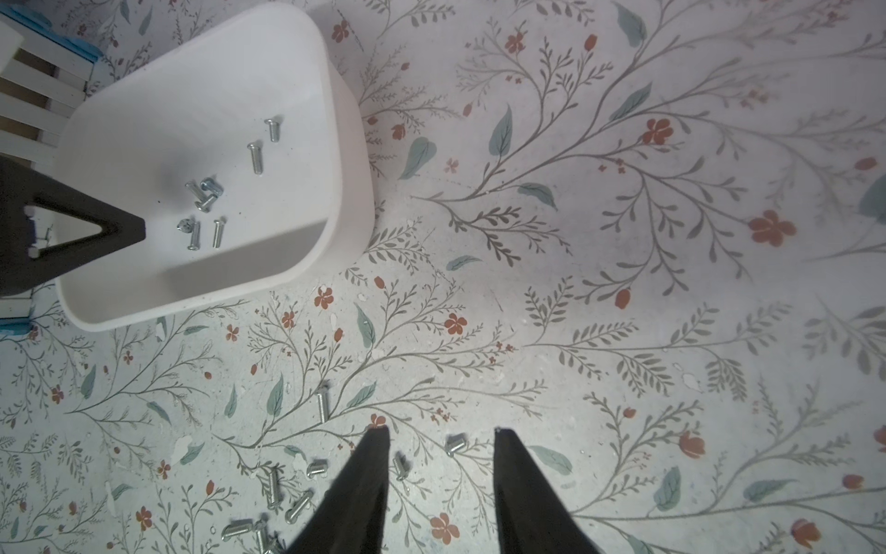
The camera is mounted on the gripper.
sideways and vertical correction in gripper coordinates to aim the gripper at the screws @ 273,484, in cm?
You'd move 12.7 cm to the left and 15.2 cm down.
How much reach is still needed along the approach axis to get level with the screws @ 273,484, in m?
Roughly 0.080 m.
